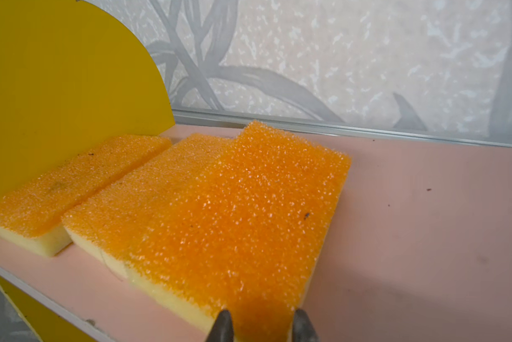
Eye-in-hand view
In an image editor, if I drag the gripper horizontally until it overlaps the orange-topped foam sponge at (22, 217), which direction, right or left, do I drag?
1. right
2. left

2. left

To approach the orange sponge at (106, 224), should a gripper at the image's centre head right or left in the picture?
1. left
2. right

1. left

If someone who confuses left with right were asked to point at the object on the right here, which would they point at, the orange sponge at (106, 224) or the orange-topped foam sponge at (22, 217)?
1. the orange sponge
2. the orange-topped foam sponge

2. the orange-topped foam sponge

